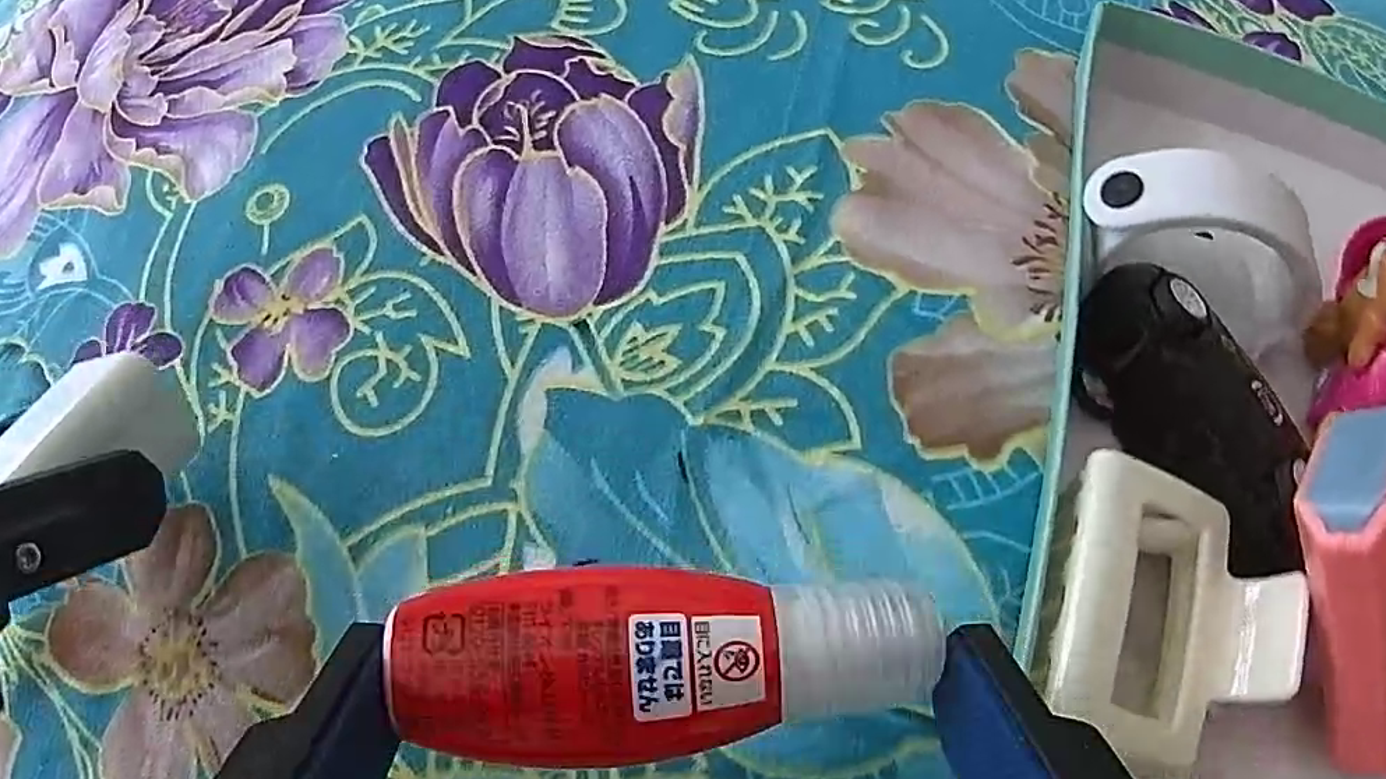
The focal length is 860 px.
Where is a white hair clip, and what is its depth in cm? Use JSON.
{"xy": [1155, 626], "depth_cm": 12.9}
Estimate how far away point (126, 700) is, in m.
0.157
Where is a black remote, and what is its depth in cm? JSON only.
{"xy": [1199, 404], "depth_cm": 14.2}
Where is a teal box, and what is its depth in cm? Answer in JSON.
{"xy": [1071, 346], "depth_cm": 14.5}
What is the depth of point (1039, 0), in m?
0.225
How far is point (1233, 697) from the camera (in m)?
0.118
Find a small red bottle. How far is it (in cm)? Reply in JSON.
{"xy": [584, 661], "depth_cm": 10.5}
